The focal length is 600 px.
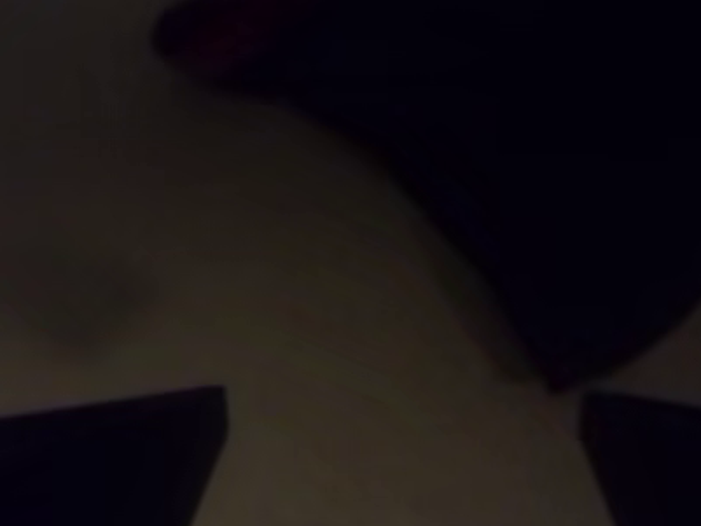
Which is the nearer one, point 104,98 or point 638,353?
point 638,353

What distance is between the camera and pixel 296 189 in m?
0.29

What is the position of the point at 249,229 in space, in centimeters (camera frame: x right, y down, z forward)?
(-4.9, -1.6, 28.8)

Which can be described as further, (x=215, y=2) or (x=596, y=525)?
(x=215, y=2)

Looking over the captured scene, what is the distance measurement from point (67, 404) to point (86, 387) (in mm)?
15

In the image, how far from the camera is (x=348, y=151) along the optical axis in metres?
0.29

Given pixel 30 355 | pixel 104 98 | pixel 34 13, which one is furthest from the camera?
pixel 34 13

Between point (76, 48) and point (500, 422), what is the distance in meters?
0.34

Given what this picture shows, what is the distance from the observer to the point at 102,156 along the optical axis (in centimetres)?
31.9

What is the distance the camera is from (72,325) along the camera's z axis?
0.29 metres

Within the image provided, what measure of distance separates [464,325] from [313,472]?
9.1cm

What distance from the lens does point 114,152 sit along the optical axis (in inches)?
12.51

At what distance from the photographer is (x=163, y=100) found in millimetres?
322

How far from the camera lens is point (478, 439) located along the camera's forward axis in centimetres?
24.0

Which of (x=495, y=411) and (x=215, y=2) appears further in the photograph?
(x=215, y=2)

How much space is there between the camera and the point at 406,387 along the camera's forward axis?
9.94 inches

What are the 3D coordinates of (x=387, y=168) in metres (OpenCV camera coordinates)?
(0.017, -0.045, 0.284)

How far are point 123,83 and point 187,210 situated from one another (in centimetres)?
10.3

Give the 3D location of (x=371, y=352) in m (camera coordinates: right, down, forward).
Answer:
(0.009, 0.039, 0.260)

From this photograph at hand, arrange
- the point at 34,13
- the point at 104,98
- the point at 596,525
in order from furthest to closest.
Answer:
the point at 34,13, the point at 104,98, the point at 596,525

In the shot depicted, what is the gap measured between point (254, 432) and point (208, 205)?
11.4 centimetres

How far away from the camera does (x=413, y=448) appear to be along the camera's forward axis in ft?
0.80

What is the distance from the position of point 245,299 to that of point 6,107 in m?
0.23
